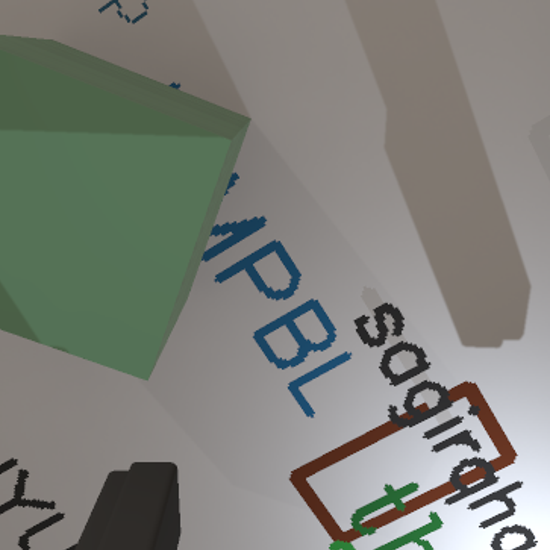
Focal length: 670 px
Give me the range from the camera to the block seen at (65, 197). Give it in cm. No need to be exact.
9 cm

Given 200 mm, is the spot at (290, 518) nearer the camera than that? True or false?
true

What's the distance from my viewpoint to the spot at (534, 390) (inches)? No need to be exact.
5 in

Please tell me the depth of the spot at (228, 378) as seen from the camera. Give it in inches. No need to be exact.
5 in

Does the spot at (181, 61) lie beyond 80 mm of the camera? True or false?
true

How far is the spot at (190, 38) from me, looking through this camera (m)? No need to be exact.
0.12 m

